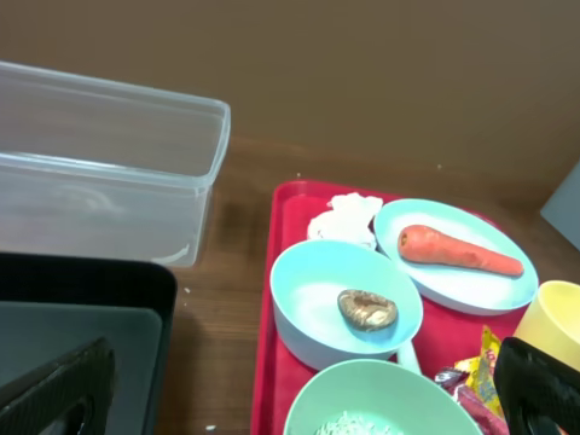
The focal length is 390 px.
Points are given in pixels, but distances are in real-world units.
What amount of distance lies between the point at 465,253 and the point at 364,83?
1.000ft

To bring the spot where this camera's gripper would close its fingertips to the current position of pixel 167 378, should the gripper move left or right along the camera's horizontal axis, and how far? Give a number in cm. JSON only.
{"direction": "left", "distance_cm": 8.6}

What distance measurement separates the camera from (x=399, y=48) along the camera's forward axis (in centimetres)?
55.6

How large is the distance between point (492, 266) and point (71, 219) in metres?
0.41

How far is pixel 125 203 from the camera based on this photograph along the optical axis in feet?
0.99

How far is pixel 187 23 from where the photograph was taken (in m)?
0.52

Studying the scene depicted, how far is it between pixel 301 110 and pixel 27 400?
1.864ft

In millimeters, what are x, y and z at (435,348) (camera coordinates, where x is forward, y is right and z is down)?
(327, 124, 112)

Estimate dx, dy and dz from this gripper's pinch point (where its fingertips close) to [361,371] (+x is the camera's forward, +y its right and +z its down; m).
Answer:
(0.152, 0.042, 0.064)

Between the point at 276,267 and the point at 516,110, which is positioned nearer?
the point at 276,267

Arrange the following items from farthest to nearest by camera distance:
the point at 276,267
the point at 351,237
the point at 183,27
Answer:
the point at 183,27 → the point at 351,237 → the point at 276,267

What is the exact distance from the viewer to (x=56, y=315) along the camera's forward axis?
11.32 inches

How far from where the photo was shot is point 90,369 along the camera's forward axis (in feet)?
0.28

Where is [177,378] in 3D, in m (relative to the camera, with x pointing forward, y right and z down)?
(0.269, -0.076, 0.110)

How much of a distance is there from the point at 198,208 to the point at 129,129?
191 mm

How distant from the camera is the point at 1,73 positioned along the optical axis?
1.337 ft

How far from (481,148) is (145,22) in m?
0.55

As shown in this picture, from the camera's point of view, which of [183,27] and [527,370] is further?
[183,27]

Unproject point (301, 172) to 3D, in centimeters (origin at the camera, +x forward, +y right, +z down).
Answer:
(55.1, 1.7, -6.3)

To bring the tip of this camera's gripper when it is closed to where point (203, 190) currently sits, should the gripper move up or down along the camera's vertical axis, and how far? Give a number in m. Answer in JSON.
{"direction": "up", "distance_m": 0.054}

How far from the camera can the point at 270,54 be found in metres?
0.55

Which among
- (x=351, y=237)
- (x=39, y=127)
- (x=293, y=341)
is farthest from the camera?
(x=39, y=127)

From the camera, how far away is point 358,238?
390 millimetres

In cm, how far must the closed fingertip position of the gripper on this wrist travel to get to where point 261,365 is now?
19.2

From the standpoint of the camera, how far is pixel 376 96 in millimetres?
593

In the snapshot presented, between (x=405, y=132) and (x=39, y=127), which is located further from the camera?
(x=405, y=132)

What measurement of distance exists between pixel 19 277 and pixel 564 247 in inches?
24.34
